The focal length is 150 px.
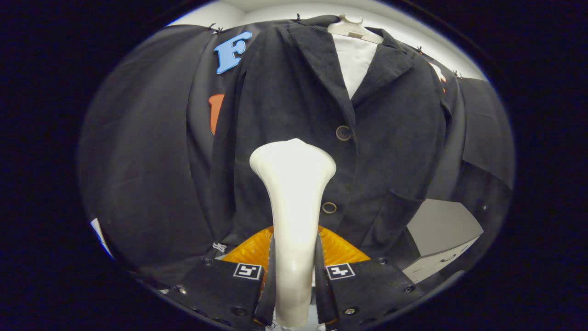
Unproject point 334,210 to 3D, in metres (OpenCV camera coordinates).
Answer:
(0.056, 0.075, 0.213)

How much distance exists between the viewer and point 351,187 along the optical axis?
0.678 feet

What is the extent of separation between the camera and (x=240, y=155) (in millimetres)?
221

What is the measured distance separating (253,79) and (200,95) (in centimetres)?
69.2

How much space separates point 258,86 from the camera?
0.190 m

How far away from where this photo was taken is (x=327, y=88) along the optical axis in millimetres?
170

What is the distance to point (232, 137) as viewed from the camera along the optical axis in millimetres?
224

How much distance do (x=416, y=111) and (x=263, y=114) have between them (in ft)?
0.824

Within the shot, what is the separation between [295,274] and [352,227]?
0.595ft

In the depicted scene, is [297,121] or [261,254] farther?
[297,121]

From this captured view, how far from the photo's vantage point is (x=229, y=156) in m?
0.235

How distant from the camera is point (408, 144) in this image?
0.185 metres

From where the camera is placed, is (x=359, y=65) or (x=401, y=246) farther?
(x=401, y=246)

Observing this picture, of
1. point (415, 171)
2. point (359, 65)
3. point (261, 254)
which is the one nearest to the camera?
point (261, 254)

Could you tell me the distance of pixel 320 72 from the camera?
0.163 m

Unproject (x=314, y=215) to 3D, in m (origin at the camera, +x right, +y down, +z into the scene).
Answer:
(0.014, 0.046, 0.117)

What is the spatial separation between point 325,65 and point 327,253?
25.4cm

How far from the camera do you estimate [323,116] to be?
190 mm

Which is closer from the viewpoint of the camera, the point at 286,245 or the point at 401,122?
the point at 286,245

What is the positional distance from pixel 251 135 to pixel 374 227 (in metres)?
0.283

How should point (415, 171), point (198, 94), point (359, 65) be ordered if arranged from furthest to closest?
point (198, 94), point (415, 171), point (359, 65)

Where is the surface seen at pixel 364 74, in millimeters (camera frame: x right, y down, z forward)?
(101, -163, 164)

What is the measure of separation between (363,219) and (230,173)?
25.3 centimetres
